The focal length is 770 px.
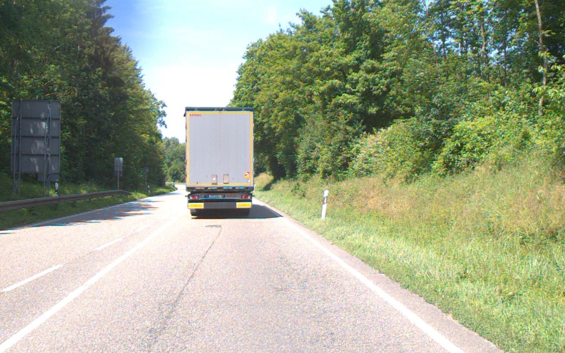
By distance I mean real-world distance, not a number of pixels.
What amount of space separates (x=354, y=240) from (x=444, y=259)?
535 centimetres

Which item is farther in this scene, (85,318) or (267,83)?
(267,83)

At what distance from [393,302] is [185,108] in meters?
19.0

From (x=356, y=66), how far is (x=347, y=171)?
730 cm

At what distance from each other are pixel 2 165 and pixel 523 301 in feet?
125

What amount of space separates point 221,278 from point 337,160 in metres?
36.1

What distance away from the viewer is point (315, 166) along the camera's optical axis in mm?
61881

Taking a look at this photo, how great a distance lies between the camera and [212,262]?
13915mm

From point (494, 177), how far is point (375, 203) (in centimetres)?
1048

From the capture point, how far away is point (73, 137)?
59677 mm

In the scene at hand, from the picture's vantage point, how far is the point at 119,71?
72.3 metres

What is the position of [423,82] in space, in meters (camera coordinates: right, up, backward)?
(4.68, 2.99, -25.76)

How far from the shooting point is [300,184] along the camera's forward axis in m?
62.7

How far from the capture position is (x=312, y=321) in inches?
324

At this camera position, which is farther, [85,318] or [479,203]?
[479,203]

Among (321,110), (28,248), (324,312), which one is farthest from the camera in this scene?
(321,110)

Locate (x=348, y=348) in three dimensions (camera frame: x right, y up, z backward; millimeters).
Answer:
(599, -1502, -7040)

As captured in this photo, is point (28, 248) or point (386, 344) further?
point (28, 248)

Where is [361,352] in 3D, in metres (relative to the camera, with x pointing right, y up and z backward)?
(0.70, -1.49, -6.83)

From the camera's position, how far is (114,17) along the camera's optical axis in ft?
223

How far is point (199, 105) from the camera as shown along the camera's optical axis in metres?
27.7

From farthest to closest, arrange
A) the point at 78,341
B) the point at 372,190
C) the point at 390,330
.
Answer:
1. the point at 372,190
2. the point at 390,330
3. the point at 78,341

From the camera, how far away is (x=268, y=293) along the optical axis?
10.3m
